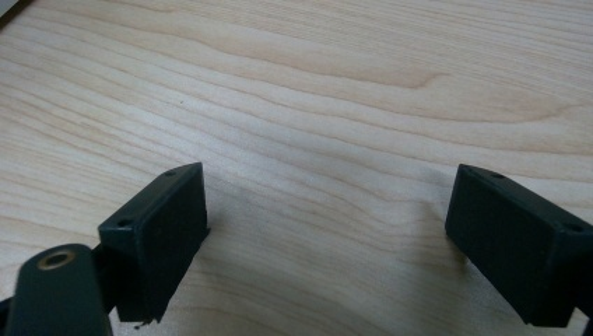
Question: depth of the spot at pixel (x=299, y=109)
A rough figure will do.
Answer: about 124 millimeters

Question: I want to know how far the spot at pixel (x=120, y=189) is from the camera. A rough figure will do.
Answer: about 109 millimeters

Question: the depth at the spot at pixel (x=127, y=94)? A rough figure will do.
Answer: about 129 millimeters

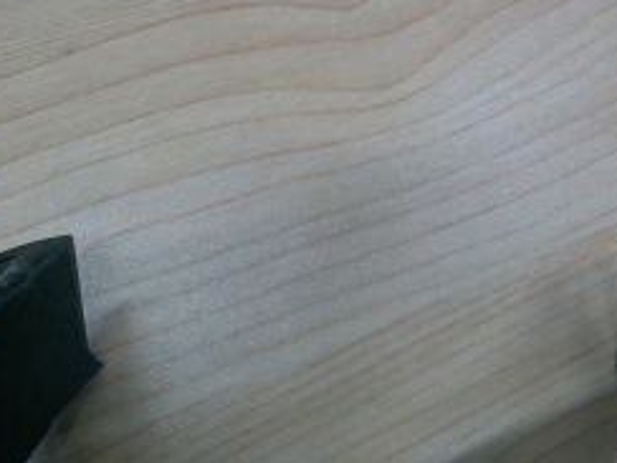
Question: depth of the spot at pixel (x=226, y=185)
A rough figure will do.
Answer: about 110 millimeters

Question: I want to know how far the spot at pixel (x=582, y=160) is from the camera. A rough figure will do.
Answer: about 115 millimeters

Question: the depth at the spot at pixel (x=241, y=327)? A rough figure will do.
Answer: about 98 millimeters

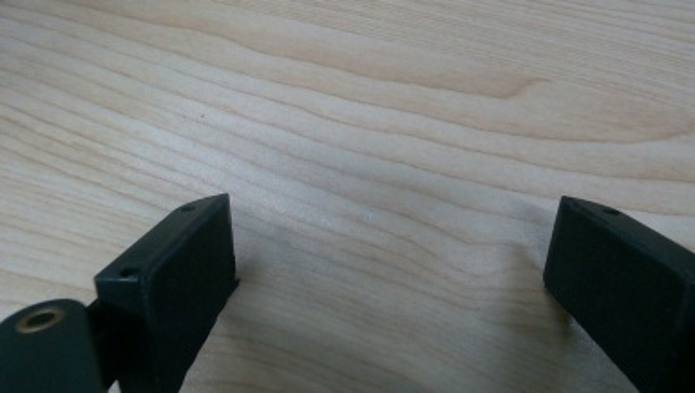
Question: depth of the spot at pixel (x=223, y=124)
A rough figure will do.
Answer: about 125 millimeters

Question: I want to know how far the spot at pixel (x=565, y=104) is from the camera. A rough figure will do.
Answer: about 127 millimeters

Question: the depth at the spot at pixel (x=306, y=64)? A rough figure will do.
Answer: about 137 millimeters

